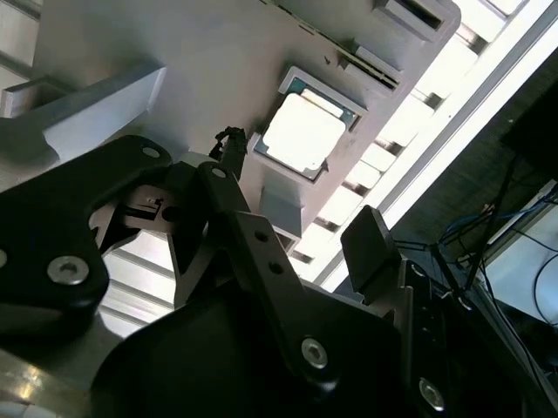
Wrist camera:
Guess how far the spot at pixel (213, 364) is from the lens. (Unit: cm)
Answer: The spot at pixel (213, 364) has a depth from the camera of 6.2 centimetres.
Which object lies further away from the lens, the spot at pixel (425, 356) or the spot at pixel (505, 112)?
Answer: Of the spot at pixel (425, 356) and the spot at pixel (505, 112), the one farther from the camera is the spot at pixel (505, 112).
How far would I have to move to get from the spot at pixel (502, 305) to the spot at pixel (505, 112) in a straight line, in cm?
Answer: A straight line from the spot at pixel (502, 305) to the spot at pixel (505, 112) would be 81.4 centimetres long.
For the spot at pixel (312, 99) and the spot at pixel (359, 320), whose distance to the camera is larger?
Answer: Out of the spot at pixel (312, 99) and the spot at pixel (359, 320), the one further from the camera is the spot at pixel (312, 99).
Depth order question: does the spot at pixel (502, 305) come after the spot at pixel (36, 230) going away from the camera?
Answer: Yes.
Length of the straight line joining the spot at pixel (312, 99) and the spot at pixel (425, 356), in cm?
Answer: Going straight from the spot at pixel (312, 99) to the spot at pixel (425, 356) covers 16.8 centimetres.
